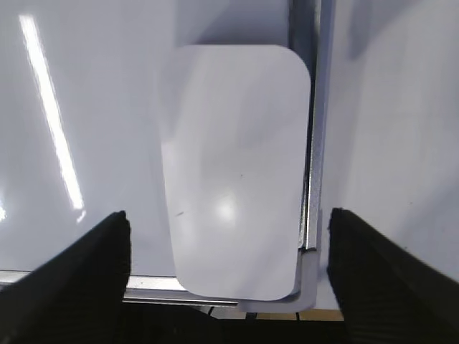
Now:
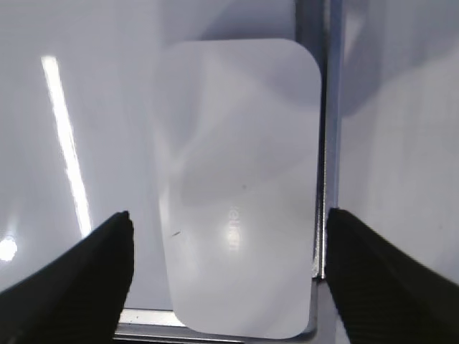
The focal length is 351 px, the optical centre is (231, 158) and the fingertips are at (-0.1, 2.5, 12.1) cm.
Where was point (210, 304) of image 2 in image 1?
[208, 272]
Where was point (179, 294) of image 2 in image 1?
[182, 264]
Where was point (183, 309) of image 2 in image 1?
[185, 277]
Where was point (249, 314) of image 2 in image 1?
[242, 280]
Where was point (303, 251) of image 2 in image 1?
[290, 227]
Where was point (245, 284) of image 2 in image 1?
[239, 255]
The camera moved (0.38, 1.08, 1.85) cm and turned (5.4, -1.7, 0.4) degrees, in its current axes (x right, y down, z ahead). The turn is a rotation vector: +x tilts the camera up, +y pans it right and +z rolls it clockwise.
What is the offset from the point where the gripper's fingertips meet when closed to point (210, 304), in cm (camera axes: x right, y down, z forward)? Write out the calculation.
In image 1: (208, 272)
Lens distortion: small
Without the rotation = (208, 272) rotated by (-5.4, 1.7, -0.4) degrees = (219, 310)
Shift in x = 219 − 210 = 9 px, too small to triangulate
Depth ≈ 15.9 cm
Right of the camera = (x − centre x) × depth ÷ focal length = (210 − 231) × 15.9 ÷ 351 = -1.0 cm
Down from the camera = (y − centre y) × depth ÷ focal length = (304 − 158) × 15.9 ÷ 351 = 6.6 cm
Offset = (right, down, depth) − fingertips = (-1.0, 6.6, 15.9) − (-0.1, 2.5, 12.1) = (-0.9, 4.1, 3.8) cm
Between the fingers? no
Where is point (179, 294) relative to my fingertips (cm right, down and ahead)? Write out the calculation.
In image 1: (182, 264)
Lens distortion: small
Without the rotation = (182, 264) rotated by (-5.4, 1.7, -0.4) degrees = (192, 301)
Shift in x = 192 − 179 = 13 px
Pixels from centre = 192 − 231 = -39 px
Depth = (focal length × move right − pixels from centre × move ahead) ÷ shift = (351 × 0.38 − (-39) × 1.85) ÷ 13 = (133.38 − (-72.15)) ÷ 13 = 205.53 ÷ 13 = 15.8 cm
Right of the camera = (x − centre x) × depth ÷ focal length = (179 − 231) × 15.8 ÷ 351 = -2.3 cm
Down from the camera = (y − centre y) × depth ÷ focal length = (294 − 158) × 15.8 ÷ 351 = 6.1 cm
Offset = (right, down, depth) − fingertips = (-2.3, 6.1, 15.8) − (-0.1, 2.5, 12.1) = (-2.2, 3.6, 3.7) cm
Between the fingers? no
